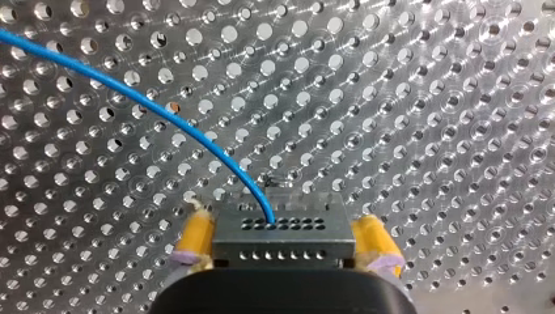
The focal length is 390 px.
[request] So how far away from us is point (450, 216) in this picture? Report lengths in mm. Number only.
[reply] 275
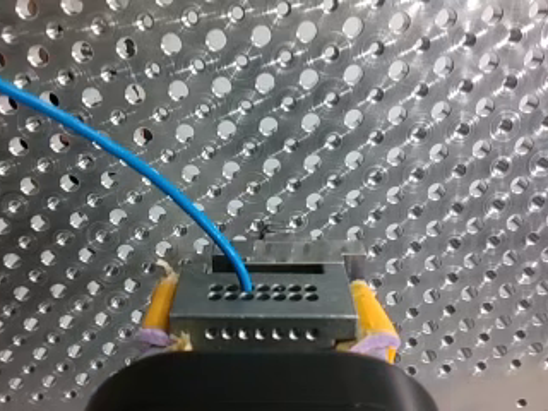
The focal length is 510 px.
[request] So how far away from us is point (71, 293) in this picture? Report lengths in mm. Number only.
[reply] 277
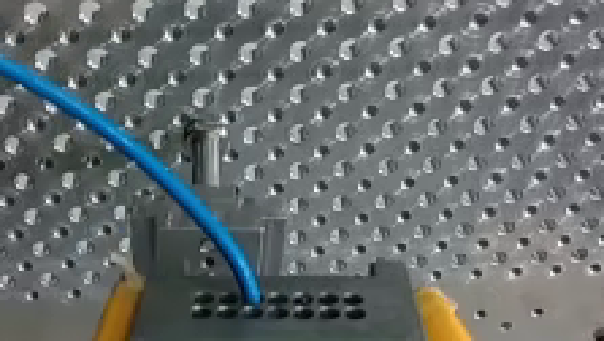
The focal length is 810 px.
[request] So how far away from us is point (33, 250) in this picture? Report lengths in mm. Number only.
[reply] 377
